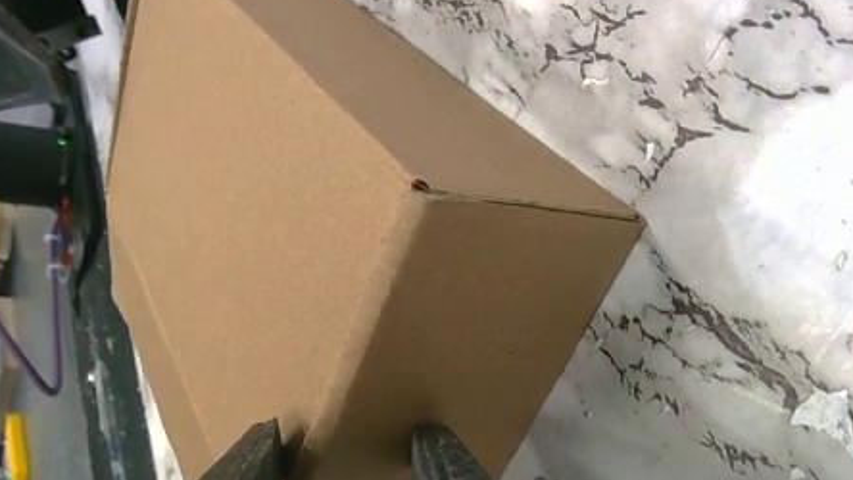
the box @ <356, 260> z distance from camera ... 0.126 m
the box @ <356, 260> width (real) ... 0.124 m
